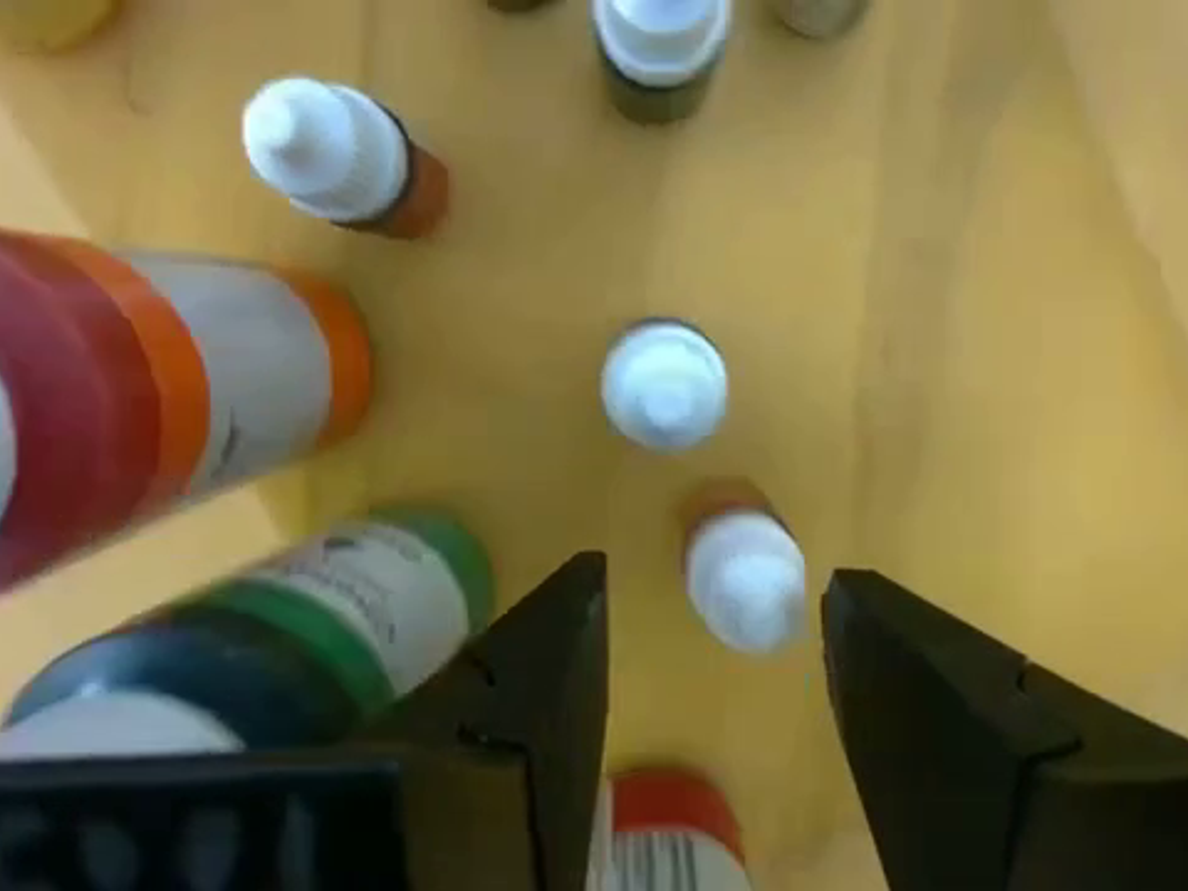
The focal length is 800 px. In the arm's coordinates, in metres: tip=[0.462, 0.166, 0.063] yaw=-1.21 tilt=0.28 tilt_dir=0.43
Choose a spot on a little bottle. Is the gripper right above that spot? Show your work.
Little bottle: at (741, 553)
Going straight down, the gripper lands at: (727, 592)
Offset right in the image ≈ 0.002 m
Offset up in the image ≈ 0.005 m
Image right, in the arm's axes = (cos(yaw), sin(yaw)) = (cos(-1.21), sin(-1.21)) = (0.353, -0.936)
Image up, in the arm's axes = (-sin(yaw), cos(yaw)) = (0.936, 0.353)
Move = offset right · image right + offset up · image up = 0.002 · (0.353, -0.936) + 0.005 · (0.936, 0.353) = (0.005, 0.000) m
Target = tip + move = (0.462, 0.166) + (0.005, 0.000) = (0.467, 0.166) m
Length of the move = √(0.005² + 0.000²) = 0.005 m
Lined up (within 0.02 m)? 0.005 < 0.02, so yes
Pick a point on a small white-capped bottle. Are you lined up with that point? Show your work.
Small white-capped bottle: at (335, 152)
Going straight down, the gripper lands at: (727, 592)
Offset right in the image ≈ -0.050 m
Offset up in the image ≈ 0.057 m
Image right, in the arm's axes = (cos(yaw), sin(yaw)) = (cos(-1.21), sin(-1.21)) = (0.353, -0.936)
Image up, in the arm's axes = (-sin(yaw), cos(yaw)) = (0.936, 0.353)
Move = offset right · image right + offset up · image up = -0.050 · (0.353, -0.936) + 0.057 · (0.936, 0.353) = (0.036, 0.067) m
Target = tip + move = (0.462, 0.166) + (0.036, 0.067) = (0.498, 0.233) m
Length of the move = √(0.036² + 0.067²) = 0.076 m
Lined up (within 0.02 m)? 0.076 ≥ 0.02, so no
